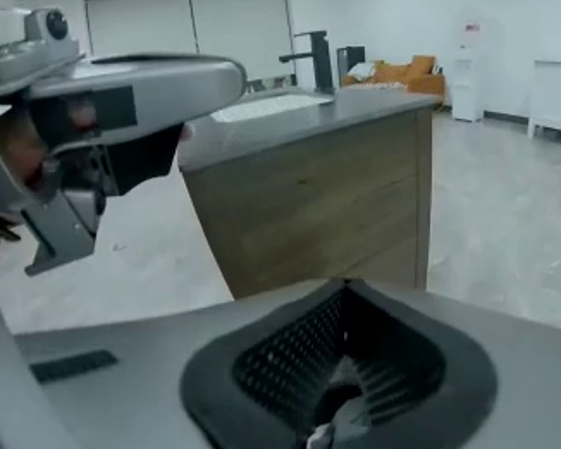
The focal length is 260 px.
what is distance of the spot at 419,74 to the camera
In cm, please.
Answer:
270.3
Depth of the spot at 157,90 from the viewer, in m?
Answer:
0.115
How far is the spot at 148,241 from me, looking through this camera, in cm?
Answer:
168.9
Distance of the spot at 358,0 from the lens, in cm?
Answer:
324.7
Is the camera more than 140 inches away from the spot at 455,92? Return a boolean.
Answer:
False
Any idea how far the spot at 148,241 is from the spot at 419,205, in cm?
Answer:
163.8
